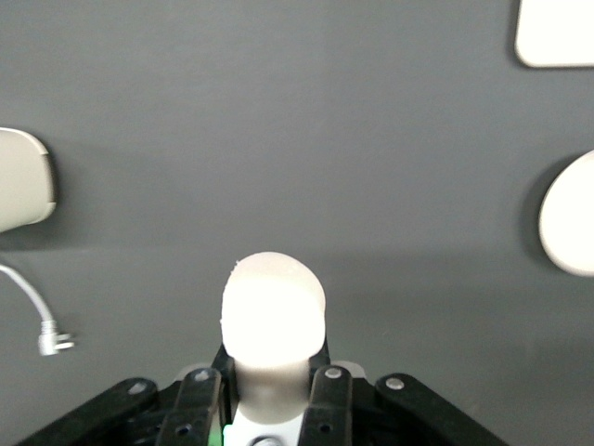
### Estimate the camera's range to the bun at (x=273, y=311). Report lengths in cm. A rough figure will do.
Roughly 13 centimetres.

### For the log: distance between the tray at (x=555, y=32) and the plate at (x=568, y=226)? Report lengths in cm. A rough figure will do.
Looks like 28 centimetres.

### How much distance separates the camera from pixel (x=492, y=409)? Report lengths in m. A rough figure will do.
0.66 metres or so.

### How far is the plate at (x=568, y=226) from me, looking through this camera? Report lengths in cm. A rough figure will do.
The depth is 56 centimetres.

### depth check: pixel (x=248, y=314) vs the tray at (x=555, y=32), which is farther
My answer is the tray at (x=555, y=32).

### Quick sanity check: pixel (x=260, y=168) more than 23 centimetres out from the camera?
Yes.

